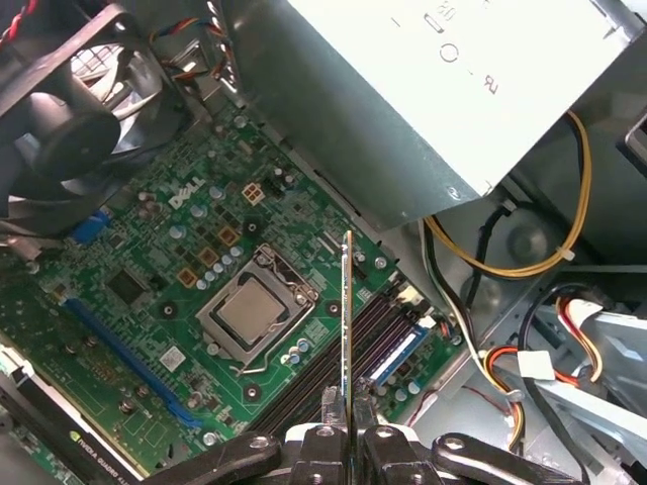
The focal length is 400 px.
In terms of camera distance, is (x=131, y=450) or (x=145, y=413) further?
(x=145, y=413)

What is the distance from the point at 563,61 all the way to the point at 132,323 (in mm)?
260

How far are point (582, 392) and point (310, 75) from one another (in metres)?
0.18

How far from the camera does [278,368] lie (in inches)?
10.27

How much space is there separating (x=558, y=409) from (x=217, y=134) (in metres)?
0.26

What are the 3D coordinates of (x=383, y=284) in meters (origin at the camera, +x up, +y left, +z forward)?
(-0.024, -0.041, 0.269)

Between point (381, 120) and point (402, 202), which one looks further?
point (402, 202)

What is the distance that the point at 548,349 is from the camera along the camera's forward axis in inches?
11.14

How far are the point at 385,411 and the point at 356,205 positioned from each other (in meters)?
0.14

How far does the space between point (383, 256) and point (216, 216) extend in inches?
4.47

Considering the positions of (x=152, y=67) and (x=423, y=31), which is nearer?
(x=423, y=31)

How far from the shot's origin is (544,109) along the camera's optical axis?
131 millimetres

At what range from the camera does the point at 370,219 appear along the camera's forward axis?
0.870ft

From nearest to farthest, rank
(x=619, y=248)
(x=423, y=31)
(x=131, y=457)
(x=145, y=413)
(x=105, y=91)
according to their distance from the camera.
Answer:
1. (x=423, y=31)
2. (x=105, y=91)
3. (x=131, y=457)
4. (x=145, y=413)
5. (x=619, y=248)

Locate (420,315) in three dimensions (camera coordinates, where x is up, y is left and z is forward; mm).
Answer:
(-43, -62, 254)

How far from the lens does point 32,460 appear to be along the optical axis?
245 mm

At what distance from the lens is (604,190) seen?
0.23 metres

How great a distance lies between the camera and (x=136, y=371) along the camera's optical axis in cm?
24.1

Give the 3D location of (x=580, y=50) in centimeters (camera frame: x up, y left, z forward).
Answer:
(6.7, -8.7, 13.3)

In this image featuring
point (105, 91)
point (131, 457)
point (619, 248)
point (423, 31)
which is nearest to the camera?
point (423, 31)

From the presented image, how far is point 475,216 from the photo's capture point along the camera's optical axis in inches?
11.37

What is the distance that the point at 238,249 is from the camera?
25.7 cm
